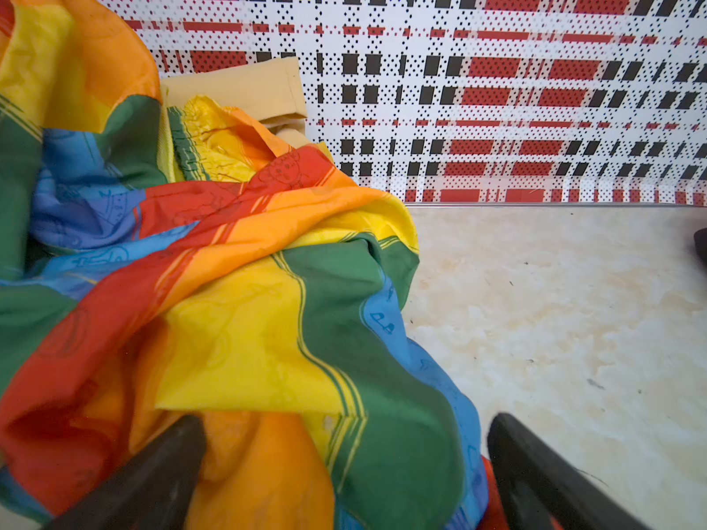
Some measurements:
Find which of point (x=213, y=27) and point (x=292, y=297) lies farther from the camera.
Answer: Point (x=213, y=27), it's more distant.
Compute the depth of point (x=432, y=348) in camera coordinates. In centimetres, please.
Answer: I'd estimate 25.8 cm.
Estimate the camera's range to point (x=268, y=451). In centimetres, please.
Answer: I'd say 8.8 cm.
